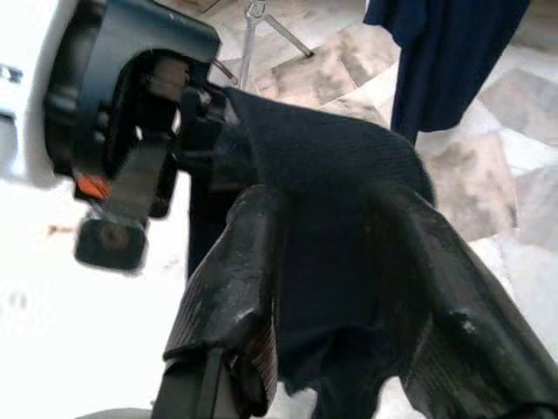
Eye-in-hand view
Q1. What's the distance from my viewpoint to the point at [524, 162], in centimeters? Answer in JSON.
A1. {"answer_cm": 97}

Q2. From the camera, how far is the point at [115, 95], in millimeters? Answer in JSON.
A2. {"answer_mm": 94}

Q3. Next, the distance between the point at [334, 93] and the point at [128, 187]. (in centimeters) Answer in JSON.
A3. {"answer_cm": 122}

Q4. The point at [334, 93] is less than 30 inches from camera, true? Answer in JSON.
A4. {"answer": false}

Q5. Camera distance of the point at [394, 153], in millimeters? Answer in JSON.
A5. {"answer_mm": 114}

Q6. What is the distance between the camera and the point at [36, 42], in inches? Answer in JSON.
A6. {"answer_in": 3}

